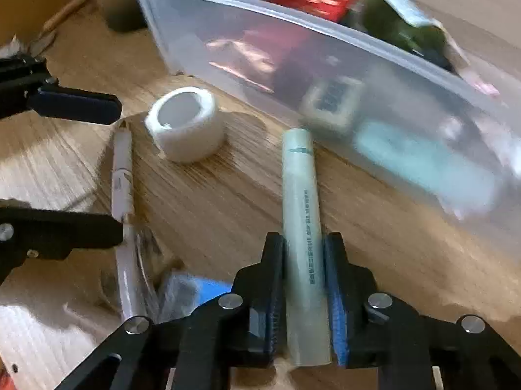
Input: Project the centers of the pale-green tube at 306,297 and the dark green bottle at 391,16 onto the image's horizontal axis. Which end of the resulting interval, right or left, comes from the pale-green tube at 306,297?
Output: Left
Input: If a spotlight sweeping sideways lit the pale-green tube at 306,297 first and then the dark green bottle at 391,16, which way was it moving, right or left?
Output: Right
Input: Would the dark green bottle at 391,16 need a longer hook than the pale-green tube at 306,297 to pull it in to the camera?
Output: Yes
Input: With equal real widths, which would appear wider in the image: the pale-green tube at 306,297 or the dark green bottle at 391,16?
Output: The pale-green tube
